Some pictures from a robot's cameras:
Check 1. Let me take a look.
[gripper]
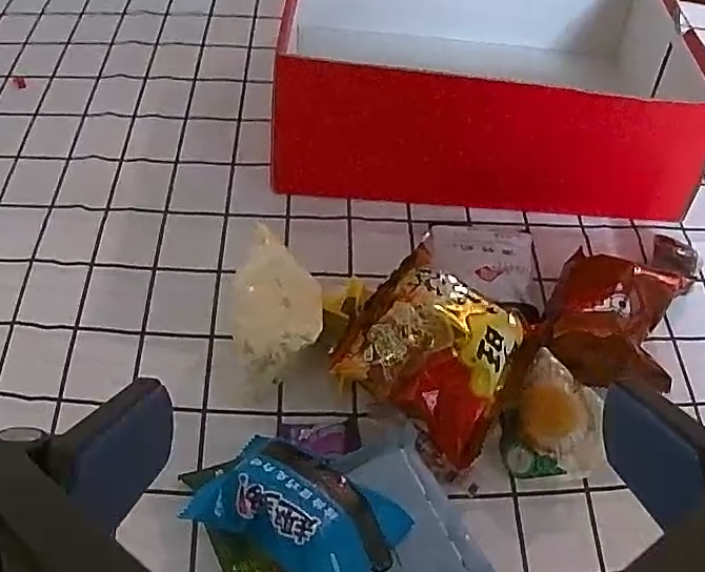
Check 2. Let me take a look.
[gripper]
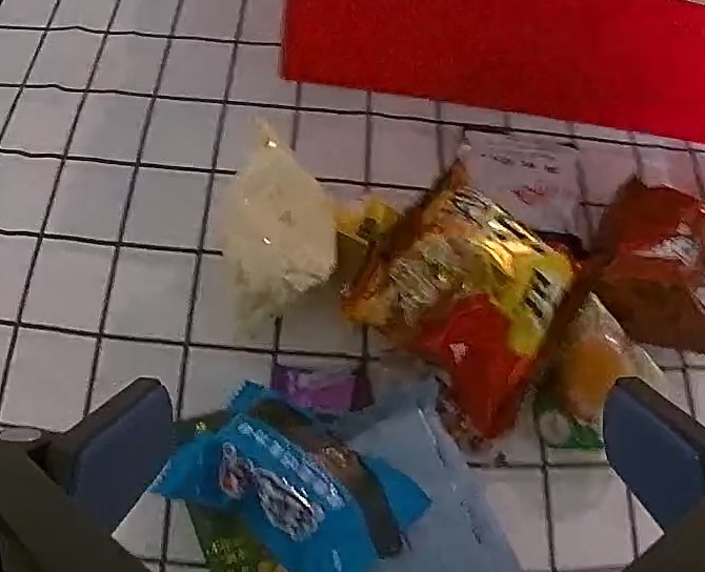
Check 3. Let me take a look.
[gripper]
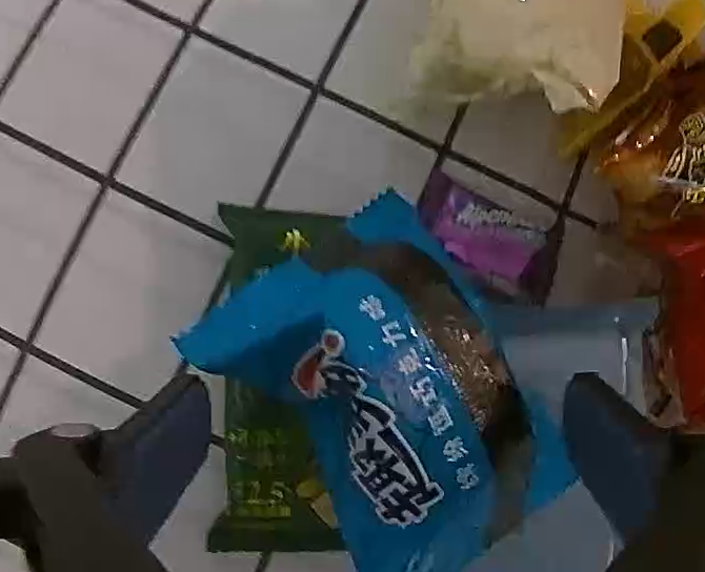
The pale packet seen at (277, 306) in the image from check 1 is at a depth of 39.2 cm.
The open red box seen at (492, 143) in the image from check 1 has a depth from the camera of 45.8 cm.
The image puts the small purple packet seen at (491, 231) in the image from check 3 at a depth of 21.1 cm.
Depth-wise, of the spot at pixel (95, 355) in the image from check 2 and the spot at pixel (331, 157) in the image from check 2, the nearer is the spot at pixel (95, 355) in the image from check 2.
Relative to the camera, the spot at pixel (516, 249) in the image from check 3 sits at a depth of 21.3 cm.
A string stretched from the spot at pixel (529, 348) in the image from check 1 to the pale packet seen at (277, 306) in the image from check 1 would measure 13.4 cm.
